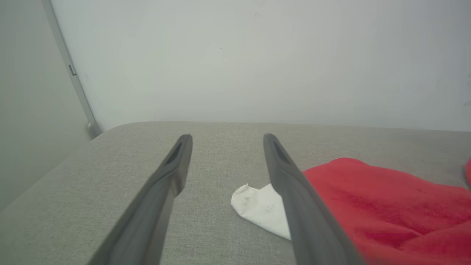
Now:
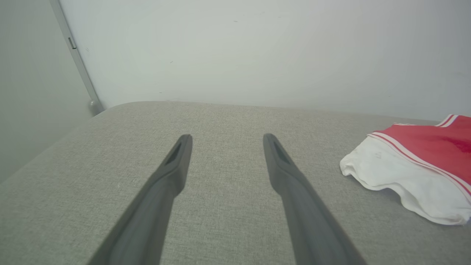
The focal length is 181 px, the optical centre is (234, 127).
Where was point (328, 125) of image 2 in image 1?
[303, 136]
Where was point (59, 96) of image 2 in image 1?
[59, 120]
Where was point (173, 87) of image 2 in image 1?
[167, 108]
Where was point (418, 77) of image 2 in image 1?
[385, 91]
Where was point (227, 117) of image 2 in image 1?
[217, 133]
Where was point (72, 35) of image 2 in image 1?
[72, 62]
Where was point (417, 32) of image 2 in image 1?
[378, 52]
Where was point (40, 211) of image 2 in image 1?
[58, 220]
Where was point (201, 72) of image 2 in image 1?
[192, 93]
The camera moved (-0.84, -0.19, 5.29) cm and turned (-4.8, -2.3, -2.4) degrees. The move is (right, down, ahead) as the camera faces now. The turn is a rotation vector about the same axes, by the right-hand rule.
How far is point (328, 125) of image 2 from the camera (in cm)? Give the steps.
Match in image 1: (303, 136)
Lens distortion: small
Without the rotation = (303, 136) rotated by (4.8, 2.3, 2.4) degrees = (311, 124)
Shift in x = 311 − 328 = -17 px
Pixels from centre = 311 − 234 = 77 px
Depth = (focal length × move right − pixels from centre × move ahead) ÷ shift = (181 × (-0.84) − 77 × 5.29) ÷ (-17) = (-152.04 − 407.33) ÷ (-17) = -559.37 ÷ (-17) = 32.9 cm
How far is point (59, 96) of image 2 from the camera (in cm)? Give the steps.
Match in image 1: (59, 120)
Lens distortion: too large to triangulate
Estimated depth ≈ 54.6 cm
